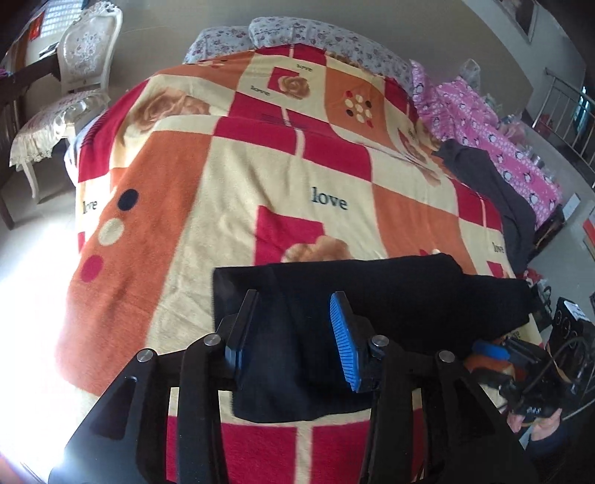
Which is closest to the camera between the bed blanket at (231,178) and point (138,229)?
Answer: Point (138,229)
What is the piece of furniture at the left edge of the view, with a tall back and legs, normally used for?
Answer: It is a chair, which is normally used for sitting on.
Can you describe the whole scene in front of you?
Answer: You are facing a bed spread with a red, orange and cream blanket that has flowers, dots and the word 'love' on it, and a piece of black cloth lies near your gripper. A pale ornate chair stands to the left, while pink patterned fabric and a dark grey cloth lie to the right. Part of another black device and someone's fingers can be seen at the lower right.
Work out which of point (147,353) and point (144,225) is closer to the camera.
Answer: Point (147,353)
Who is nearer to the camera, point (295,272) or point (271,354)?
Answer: Point (271,354)
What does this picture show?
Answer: It shows a black garment lying on a bed covered with a colorful patterned blanket, with black gripper jaws reaching in from the bottom edge.
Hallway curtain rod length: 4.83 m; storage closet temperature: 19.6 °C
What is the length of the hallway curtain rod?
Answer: The hallway curtain rod is 4.83 m long.
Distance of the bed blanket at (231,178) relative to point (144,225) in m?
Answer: 0.126 m
